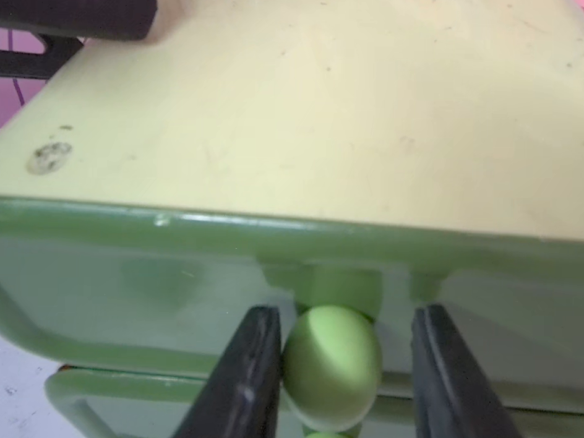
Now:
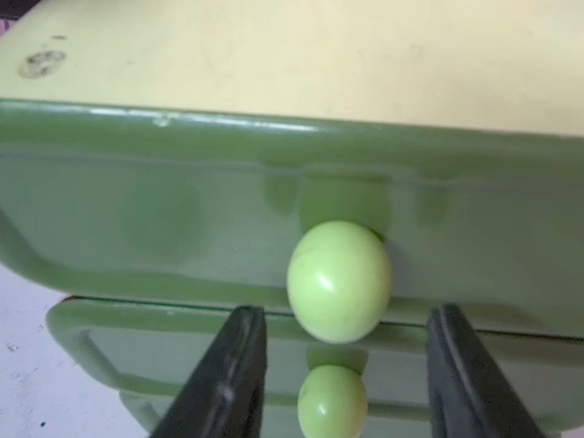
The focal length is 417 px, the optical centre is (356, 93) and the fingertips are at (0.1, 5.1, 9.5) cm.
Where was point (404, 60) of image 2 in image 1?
[394, 154]
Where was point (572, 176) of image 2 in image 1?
[551, 272]
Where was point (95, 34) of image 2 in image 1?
[101, 124]
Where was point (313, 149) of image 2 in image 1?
[307, 246]
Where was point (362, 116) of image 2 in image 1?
[352, 217]
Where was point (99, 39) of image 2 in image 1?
[105, 129]
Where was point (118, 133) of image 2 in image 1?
[120, 230]
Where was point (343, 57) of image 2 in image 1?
[338, 146]
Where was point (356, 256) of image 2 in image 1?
[348, 340]
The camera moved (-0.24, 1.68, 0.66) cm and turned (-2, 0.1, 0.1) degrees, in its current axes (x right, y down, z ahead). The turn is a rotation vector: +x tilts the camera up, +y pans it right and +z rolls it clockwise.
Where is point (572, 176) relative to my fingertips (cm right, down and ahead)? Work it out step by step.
In image 1: (551, 272)
Lens distortion: small, but non-square pixels can throw off triangulation
Estimated depth ≈ 8.3 cm
Right of the camera = (x − centre x) × depth ÷ focal length = (572 − 356) × 8.3 ÷ 417 = 4.3 cm
Down from the camera = (y − centre y) × depth ÷ focal length = (176 − 93) × 8.3 ÷ 417 = 1.7 cm
Offset = (right, down, depth) − fingertips = (4.3, 1.7, 8.3) − (0.1, 5.1, 9.5) = (4.2, -3.4, -1.2) cm
Would the fingertips close on that exact spot? no
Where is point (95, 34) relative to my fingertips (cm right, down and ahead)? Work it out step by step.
In image 1: (101, 124)
Lens distortion: small, but non-square pixels can throw off triangulation
Estimated depth ≈ 10.2 cm
Right of the camera = (x − centre x) × depth ÷ focal length = (95 − 356) × 10.2 ÷ 417 = -6.4 cm
Down from the camera = (y − centre y) × depth ÷ focal length = (34 − 93) × 10.2 ÷ 417 = -1.4 cm
Offset = (right, down, depth) − fingertips = (-6.4, -1.4, 10.2) − (0.1, 5.1, 9.5) = (-6.5, -6.5, 0.7) cm
Would the fingertips close on that exact spot? no
